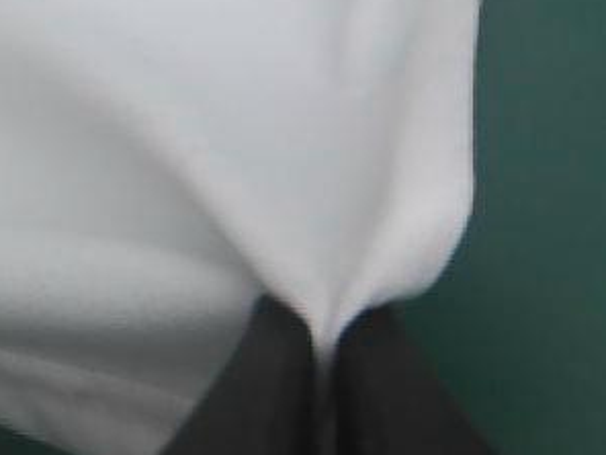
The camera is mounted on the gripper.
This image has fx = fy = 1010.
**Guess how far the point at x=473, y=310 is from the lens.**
~304 millimetres

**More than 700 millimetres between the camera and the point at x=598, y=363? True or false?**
False

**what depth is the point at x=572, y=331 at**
~299 millimetres

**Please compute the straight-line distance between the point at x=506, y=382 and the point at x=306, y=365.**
~209 millimetres

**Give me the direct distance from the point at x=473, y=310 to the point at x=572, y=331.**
~28 millimetres

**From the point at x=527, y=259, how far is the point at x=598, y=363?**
~35 millimetres

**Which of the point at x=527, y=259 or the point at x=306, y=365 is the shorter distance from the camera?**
The point at x=306, y=365

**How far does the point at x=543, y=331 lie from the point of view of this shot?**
~301 millimetres

